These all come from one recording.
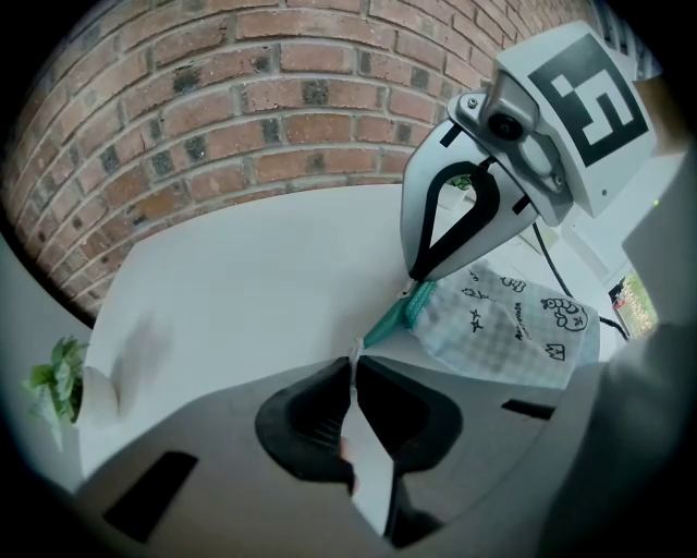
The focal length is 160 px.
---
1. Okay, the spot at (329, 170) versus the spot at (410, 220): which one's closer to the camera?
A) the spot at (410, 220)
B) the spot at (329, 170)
A
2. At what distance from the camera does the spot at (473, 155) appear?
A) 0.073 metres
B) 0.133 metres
A
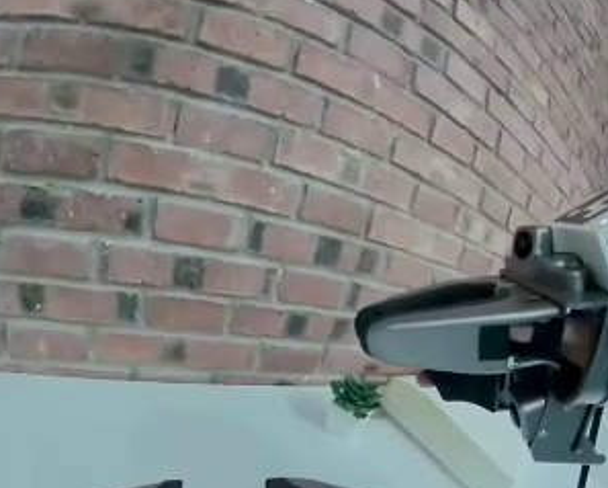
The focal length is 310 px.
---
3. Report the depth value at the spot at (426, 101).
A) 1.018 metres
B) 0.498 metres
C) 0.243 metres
B
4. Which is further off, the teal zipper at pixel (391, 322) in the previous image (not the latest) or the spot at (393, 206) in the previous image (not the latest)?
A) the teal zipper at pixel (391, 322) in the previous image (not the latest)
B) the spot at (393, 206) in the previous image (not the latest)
B
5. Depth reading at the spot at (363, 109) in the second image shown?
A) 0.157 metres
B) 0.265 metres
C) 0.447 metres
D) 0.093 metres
C
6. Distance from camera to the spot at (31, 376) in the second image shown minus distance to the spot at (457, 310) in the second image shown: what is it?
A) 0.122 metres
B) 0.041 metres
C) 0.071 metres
A
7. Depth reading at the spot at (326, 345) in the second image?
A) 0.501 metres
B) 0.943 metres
A
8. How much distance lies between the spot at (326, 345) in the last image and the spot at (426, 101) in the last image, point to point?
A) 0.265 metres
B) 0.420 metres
B
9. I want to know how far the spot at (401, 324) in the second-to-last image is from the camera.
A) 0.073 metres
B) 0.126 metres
B
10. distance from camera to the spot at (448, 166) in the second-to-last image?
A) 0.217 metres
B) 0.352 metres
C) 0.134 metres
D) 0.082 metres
D
